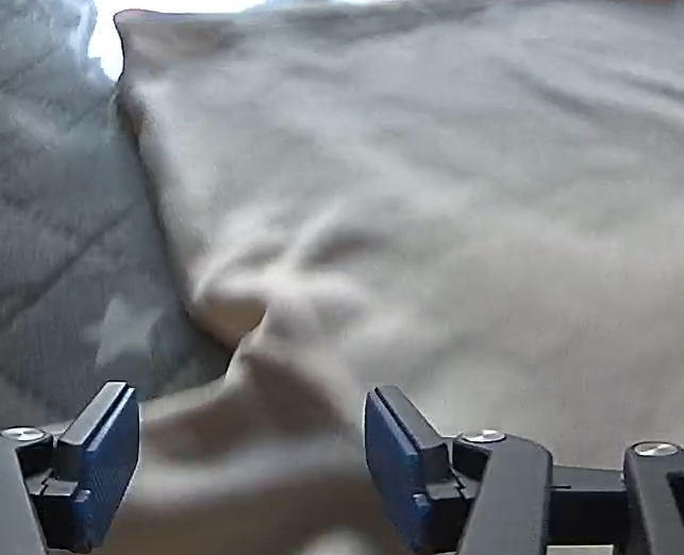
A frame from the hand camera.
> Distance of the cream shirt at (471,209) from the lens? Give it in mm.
254 millimeters or so.
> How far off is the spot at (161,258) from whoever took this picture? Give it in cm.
Maybe 24.3 centimeters.
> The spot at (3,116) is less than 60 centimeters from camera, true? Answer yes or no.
yes
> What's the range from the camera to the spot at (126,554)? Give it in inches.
About 6.4 inches from the camera.
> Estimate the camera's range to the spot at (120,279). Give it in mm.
Its depth is about 236 millimeters.
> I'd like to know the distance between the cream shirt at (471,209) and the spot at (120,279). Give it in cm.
~11.3 centimeters
